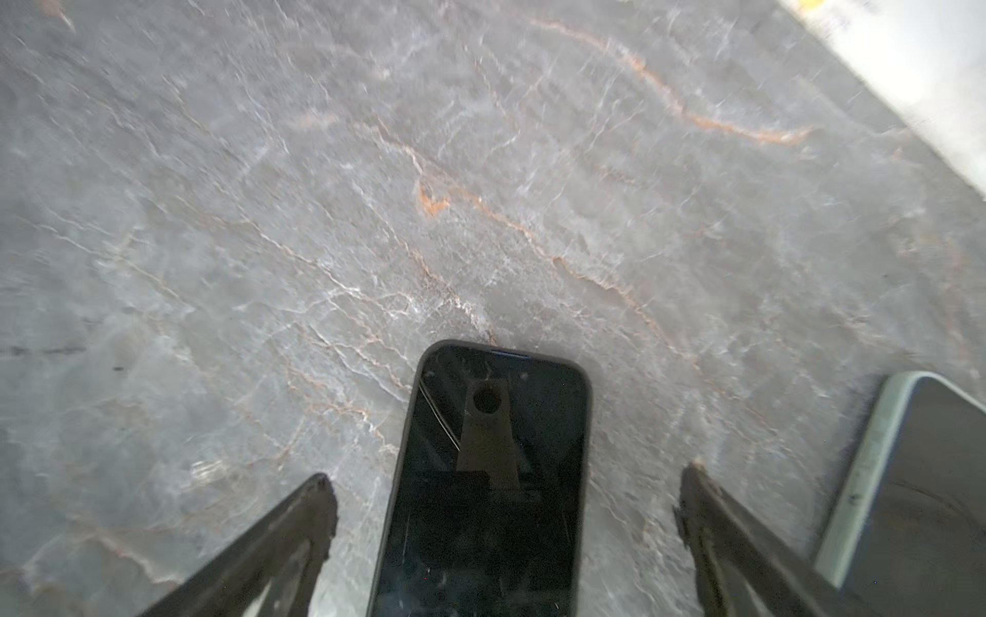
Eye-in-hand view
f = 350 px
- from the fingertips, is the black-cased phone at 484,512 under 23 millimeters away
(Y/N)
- N.
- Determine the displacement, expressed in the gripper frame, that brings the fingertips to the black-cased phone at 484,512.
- Left: 7 millimeters, down: 44 millimeters and forward: 24 millimeters.
